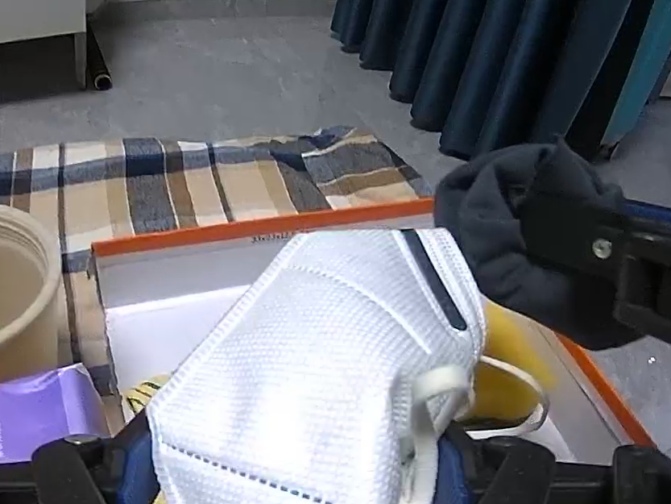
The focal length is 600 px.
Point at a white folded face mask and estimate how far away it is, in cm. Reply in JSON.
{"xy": [313, 386], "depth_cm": 12.5}
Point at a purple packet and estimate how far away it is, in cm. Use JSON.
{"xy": [15, 426], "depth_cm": 17.4}
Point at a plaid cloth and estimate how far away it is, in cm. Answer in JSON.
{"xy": [152, 177], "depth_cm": 43.3}
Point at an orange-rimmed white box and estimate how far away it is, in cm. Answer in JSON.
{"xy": [217, 245], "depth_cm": 34.4}
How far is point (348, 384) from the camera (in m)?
0.124
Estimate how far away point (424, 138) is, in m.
1.338
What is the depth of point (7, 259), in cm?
24.6
